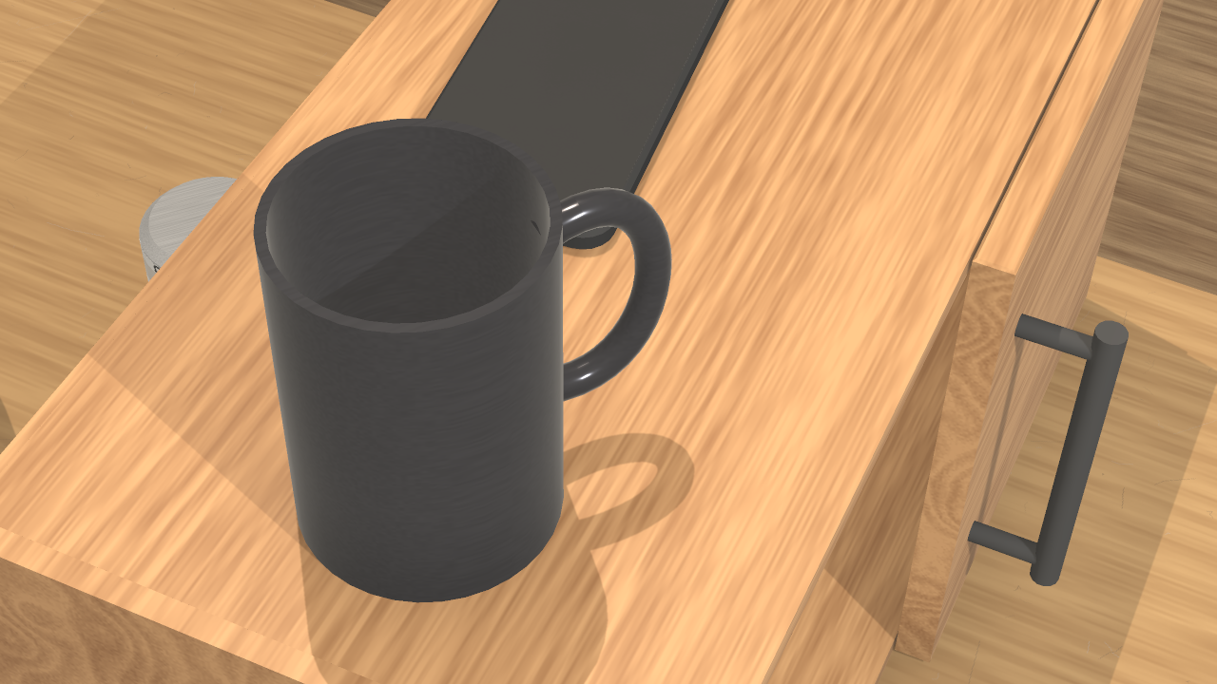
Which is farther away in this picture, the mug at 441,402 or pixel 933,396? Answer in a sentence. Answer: Pixel 933,396 is further away.
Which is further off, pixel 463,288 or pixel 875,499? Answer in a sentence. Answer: Pixel 875,499 is farther.
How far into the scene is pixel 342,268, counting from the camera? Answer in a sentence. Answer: The depth is 0.555 m.
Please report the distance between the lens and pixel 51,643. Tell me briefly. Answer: Approximately 0.589 m.
